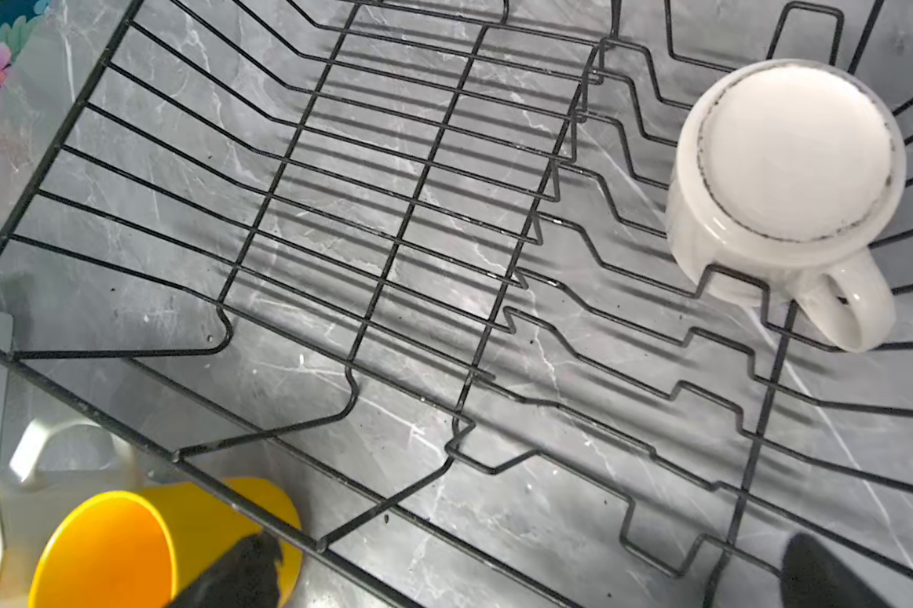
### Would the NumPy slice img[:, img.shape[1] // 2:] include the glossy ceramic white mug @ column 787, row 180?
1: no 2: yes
2: yes

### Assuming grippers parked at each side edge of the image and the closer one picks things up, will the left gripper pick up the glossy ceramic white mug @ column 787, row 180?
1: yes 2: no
2: no

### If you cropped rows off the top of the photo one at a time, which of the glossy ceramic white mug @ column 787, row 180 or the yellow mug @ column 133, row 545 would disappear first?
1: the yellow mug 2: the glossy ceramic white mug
2: the glossy ceramic white mug

